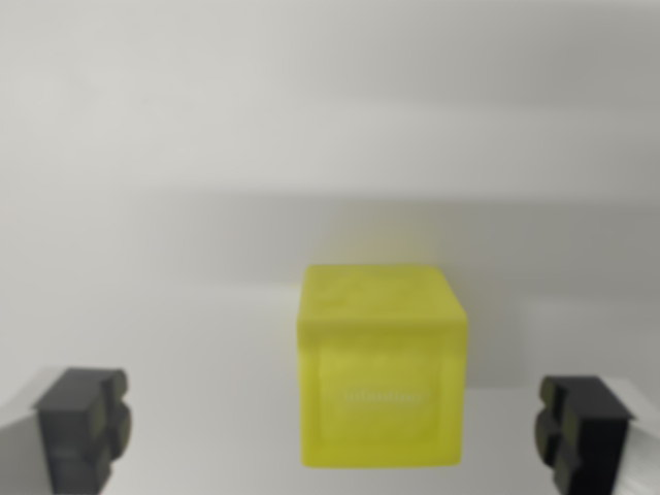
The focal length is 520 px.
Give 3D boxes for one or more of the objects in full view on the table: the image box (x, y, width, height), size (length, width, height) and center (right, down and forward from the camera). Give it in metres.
- yellow cube: [298, 265, 169, 202], [0.055, 0.052, 0.054], [0.017, 0.039, 0.192] m

